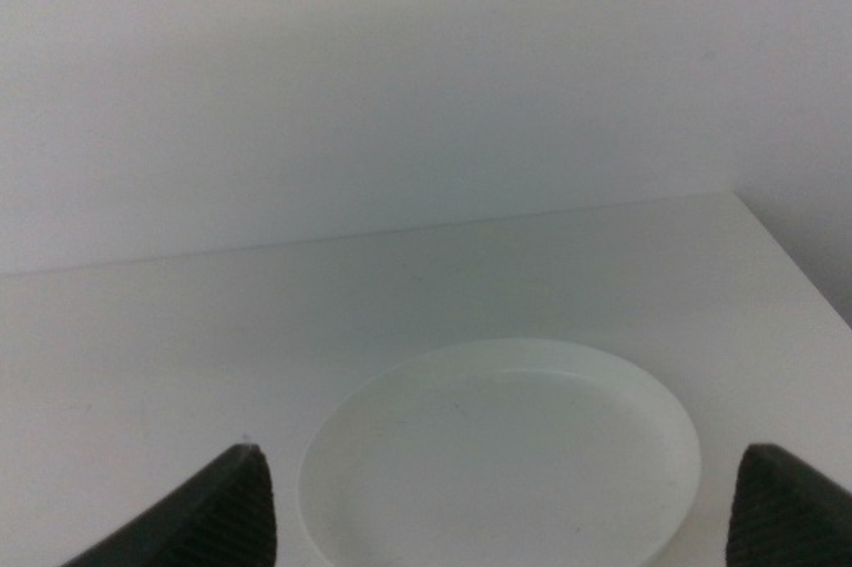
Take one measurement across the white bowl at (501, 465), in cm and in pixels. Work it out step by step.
True size ≈ 18.1 cm
Edge pixels: (302, 469), (700, 469)
Apparent size = 700 - 302 = 398 px
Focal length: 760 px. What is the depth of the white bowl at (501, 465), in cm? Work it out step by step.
Depth = focal length × true size / apparent size = 760 × 18.1 / 398 = 34.6 cm
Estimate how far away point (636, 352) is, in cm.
44.6
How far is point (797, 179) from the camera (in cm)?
63.0
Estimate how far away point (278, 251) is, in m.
0.64
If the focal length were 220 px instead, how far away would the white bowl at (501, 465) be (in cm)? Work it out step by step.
Depth = focal length × true size / apparent size = 220 × 18.1 / 398 = 10.0 cm
